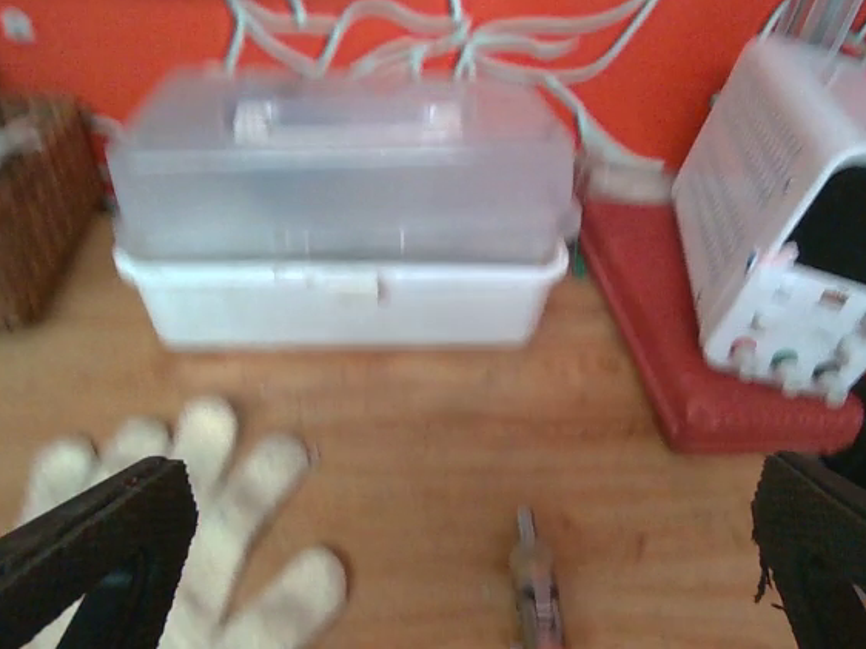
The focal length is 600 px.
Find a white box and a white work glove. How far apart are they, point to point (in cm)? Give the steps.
White box: pixel (204, 302), depth: about 35.2 cm
White work glove: pixel (299, 603), depth: about 26.7 cm
Offset in the image plane: about 15.4 cm
Depth offset = 35.2 - 26.7 = 8.5 cm
Total distance = sqrt(offset in the image plane^2 + depth offset^2) = sqrt(15.4^2 + 8.5^2) = 17.6 cm
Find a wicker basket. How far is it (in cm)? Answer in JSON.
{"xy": [43, 195], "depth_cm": 39.0}
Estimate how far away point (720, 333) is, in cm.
34.0
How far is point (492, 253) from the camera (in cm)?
35.9
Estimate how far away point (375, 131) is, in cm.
34.0
